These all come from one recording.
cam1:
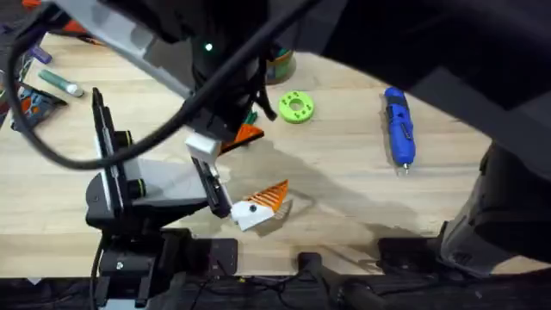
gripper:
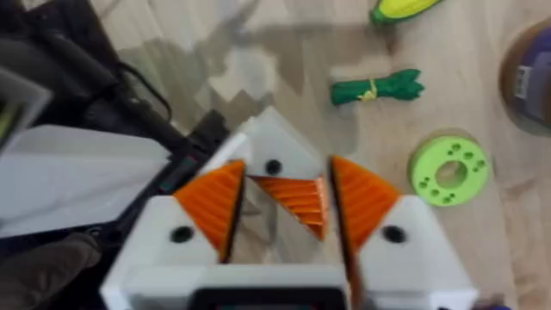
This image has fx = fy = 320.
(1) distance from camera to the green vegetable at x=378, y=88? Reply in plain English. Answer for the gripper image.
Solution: The green vegetable at x=378, y=88 has a depth from the camera of 34.2 cm.
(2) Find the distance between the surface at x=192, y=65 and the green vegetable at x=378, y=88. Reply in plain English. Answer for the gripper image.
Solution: Measured in 3D, the distance from the surface at x=192, y=65 to the green vegetable at x=378, y=88 is 21.2 cm.
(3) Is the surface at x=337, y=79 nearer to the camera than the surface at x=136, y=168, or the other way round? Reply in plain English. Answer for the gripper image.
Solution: For the surface at x=136, y=168 versus the surface at x=337, y=79, closer to the camera is the surface at x=136, y=168.
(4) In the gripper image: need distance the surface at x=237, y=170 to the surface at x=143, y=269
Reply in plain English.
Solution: The surface at x=143, y=269 lies at a distance from the surface at x=237, y=170 of about 7.6 cm.
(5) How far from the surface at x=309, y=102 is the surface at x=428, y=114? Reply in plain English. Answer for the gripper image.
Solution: Going straight from the surface at x=428, y=114 to the surface at x=309, y=102 covers 14.0 cm.
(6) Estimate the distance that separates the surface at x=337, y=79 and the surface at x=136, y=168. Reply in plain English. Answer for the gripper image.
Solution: Straight-line distance, the surface at x=337, y=79 to the surface at x=136, y=168: 25.4 cm.
